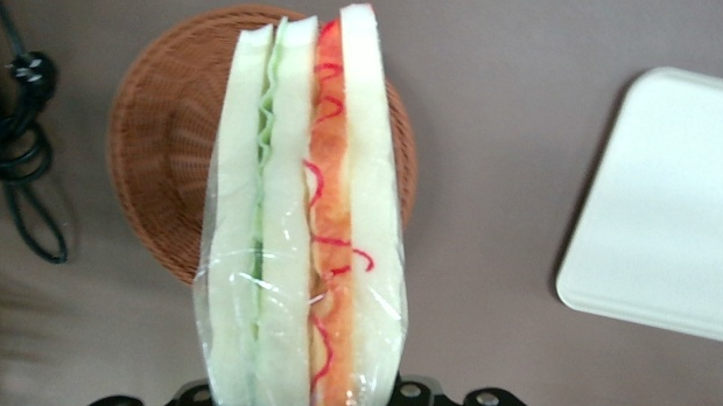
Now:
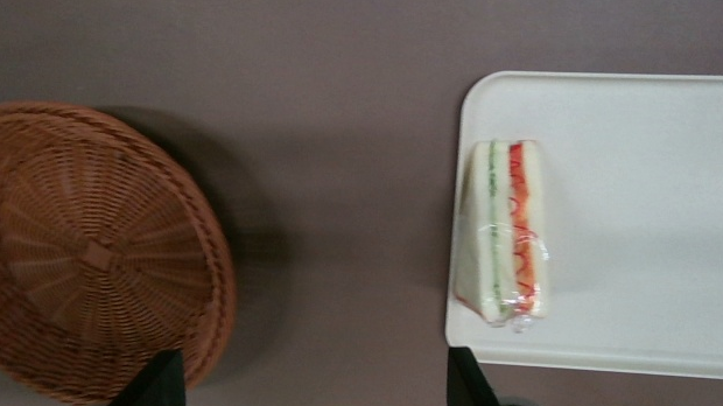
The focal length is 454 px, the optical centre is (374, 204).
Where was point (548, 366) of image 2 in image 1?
[626, 323]
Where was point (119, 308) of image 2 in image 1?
hidden
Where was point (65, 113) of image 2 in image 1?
hidden
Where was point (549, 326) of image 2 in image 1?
[638, 288]
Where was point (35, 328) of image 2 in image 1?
[181, 223]
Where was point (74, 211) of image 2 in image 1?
hidden
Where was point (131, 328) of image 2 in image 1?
hidden
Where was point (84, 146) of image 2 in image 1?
hidden
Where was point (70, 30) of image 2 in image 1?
out of view
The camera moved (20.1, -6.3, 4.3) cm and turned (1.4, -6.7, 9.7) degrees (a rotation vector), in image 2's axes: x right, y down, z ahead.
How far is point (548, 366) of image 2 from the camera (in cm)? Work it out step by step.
In image 1: (626, 323)
Lens distortion: small
With the camera's turn undone = (626, 323) rotated by (-1.4, 6.7, -9.7) degrees = (722, 292)
Disparity in x = 722 - 548 = 174 px
Pixels from centre = 722 - 374 = 348 px
Depth = (focal length * move right - pixels from centre * move ahead) / disparity = (454 * 20.1 - 348 * 4.3) / 174 = (9125.4 - 1496.4) / 174 = 7629 / 174 = 43.8 cm
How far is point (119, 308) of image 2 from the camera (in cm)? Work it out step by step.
In image 1: hidden, so can't triangulate
Depth by eye ~ 44.5 cm
